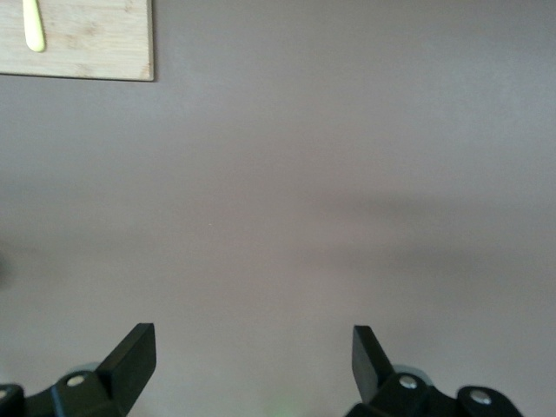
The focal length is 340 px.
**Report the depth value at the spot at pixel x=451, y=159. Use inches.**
20.5 inches

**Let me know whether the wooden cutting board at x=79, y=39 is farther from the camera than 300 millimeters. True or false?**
True

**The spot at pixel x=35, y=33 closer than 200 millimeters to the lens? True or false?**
False

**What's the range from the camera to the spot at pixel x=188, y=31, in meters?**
0.485 meters

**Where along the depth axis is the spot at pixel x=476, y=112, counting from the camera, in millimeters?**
503 millimeters

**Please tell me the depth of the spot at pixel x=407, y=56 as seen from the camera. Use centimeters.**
48.7 centimeters

